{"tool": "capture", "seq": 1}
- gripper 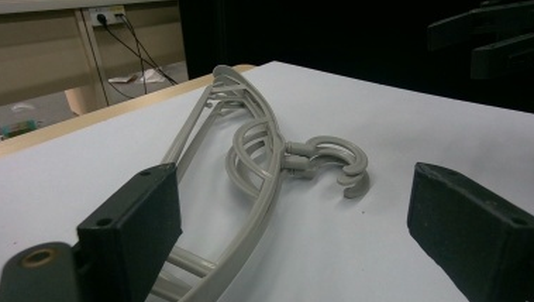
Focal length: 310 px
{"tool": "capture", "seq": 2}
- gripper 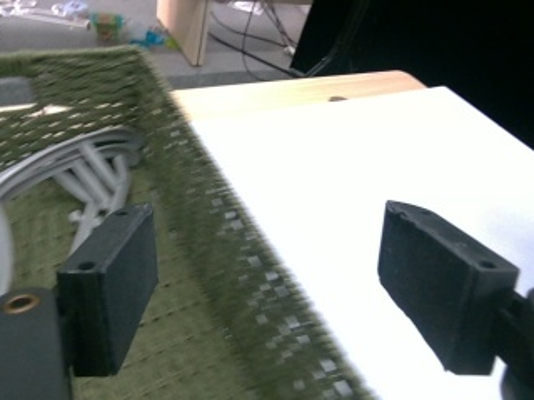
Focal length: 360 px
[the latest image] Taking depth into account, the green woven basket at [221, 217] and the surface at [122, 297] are 16.2 centimetres apart.
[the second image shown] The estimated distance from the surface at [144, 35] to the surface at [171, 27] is 15.2 centimetres.
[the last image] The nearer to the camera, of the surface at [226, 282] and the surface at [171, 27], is the surface at [226, 282].
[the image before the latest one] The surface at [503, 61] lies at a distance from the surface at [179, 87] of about 52.5 centimetres.
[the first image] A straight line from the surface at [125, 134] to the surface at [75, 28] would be 135.7 centimetres long.
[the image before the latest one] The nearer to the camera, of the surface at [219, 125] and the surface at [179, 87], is the surface at [219, 125].
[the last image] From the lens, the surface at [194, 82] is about 171.6 centimetres away.
